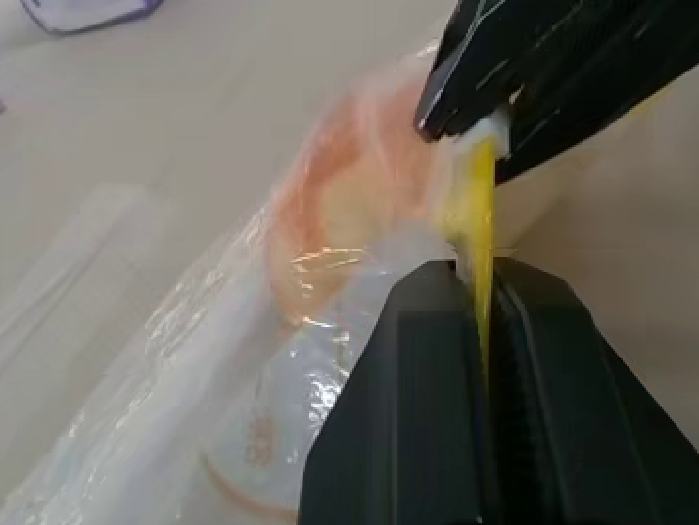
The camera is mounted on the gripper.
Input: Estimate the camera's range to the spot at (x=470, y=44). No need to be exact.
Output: 11 cm
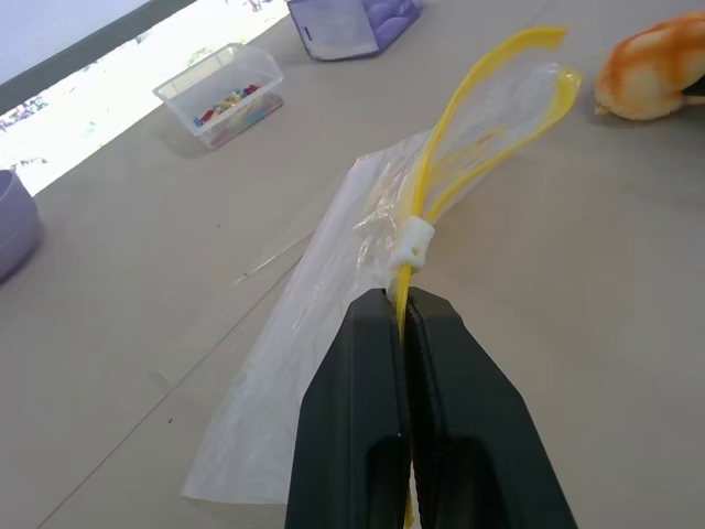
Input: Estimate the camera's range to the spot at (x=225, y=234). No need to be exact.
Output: 29 cm
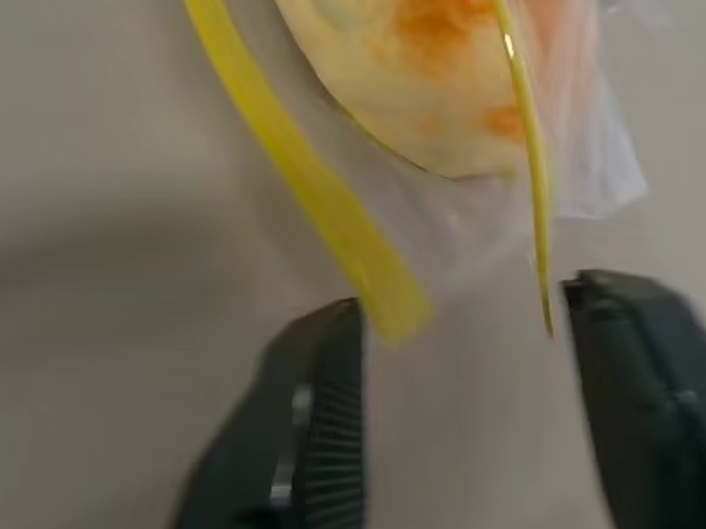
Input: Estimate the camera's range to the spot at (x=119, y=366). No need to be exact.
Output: 11 cm
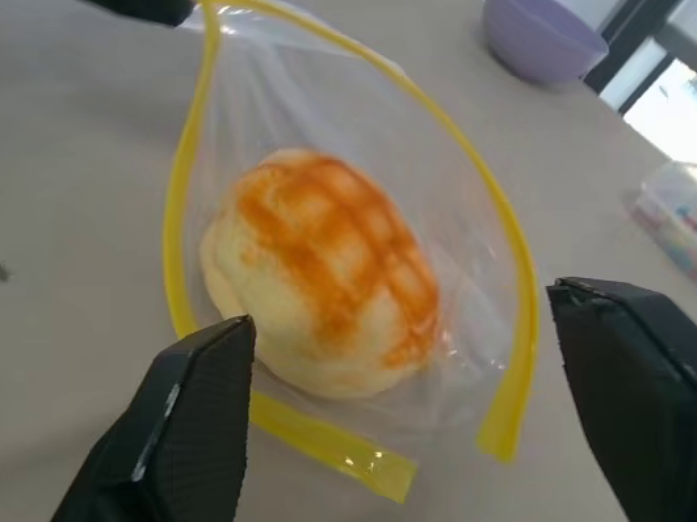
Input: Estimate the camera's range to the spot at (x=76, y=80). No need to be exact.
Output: 22 cm
